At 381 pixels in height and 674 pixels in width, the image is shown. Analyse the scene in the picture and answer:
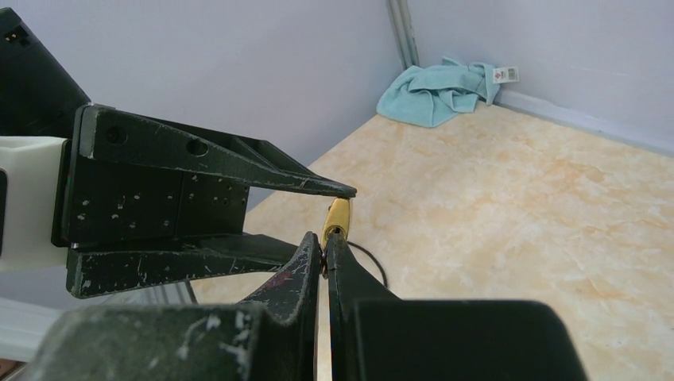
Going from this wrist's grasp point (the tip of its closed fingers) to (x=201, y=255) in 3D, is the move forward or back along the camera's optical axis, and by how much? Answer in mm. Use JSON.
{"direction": "forward", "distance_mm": 18}

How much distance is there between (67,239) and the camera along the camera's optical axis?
14.7cm

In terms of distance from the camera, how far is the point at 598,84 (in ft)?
1.83

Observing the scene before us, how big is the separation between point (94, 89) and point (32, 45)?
0.45m

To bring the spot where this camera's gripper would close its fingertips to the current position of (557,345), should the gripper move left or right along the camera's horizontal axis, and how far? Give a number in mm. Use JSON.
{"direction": "right", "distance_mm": 24}

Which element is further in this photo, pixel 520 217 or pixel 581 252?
pixel 520 217

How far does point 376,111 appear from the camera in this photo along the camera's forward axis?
2.970 feet

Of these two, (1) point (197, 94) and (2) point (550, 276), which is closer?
(2) point (550, 276)

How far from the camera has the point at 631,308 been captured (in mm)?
390

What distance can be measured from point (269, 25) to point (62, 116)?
0.55m

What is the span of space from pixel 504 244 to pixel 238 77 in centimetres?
56.1

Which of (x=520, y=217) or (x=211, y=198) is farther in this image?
(x=520, y=217)

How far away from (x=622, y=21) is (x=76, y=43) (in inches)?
31.44

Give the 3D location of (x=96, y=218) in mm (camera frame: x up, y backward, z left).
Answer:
(-12, -153, 108)

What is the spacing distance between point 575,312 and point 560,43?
0.43m

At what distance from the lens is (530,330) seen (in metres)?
0.03

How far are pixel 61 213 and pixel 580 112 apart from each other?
2.426 ft

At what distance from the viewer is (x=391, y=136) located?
76.1cm

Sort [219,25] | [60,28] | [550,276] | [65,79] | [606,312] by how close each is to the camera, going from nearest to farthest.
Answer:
[65,79] → [606,312] → [550,276] → [60,28] → [219,25]

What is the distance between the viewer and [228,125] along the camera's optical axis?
70.3 cm

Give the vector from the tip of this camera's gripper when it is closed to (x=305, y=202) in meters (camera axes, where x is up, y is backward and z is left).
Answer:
(0.000, -0.565, 0.061)

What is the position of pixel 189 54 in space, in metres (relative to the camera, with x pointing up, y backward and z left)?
(0.248, -0.609, 0.264)

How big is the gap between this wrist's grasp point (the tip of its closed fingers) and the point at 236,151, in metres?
0.09

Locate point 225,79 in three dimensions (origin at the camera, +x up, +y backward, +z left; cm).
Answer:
(21.9, -66.1, 21.6)

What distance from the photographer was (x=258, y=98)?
71.5 cm

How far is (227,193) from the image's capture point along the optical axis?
0.21 m

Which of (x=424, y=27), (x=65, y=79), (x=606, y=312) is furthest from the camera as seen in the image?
(x=424, y=27)
